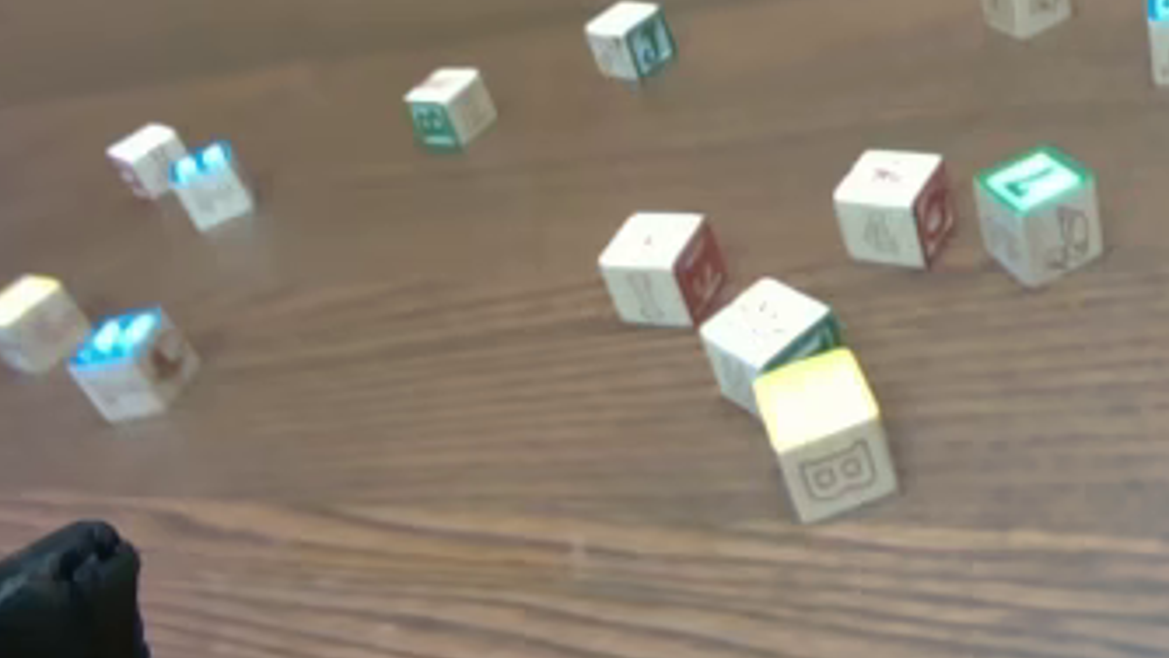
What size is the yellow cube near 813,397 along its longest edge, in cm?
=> Around 4.2 cm.
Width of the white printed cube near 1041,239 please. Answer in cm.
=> Around 4.0 cm.
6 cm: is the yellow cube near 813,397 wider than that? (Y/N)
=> N.
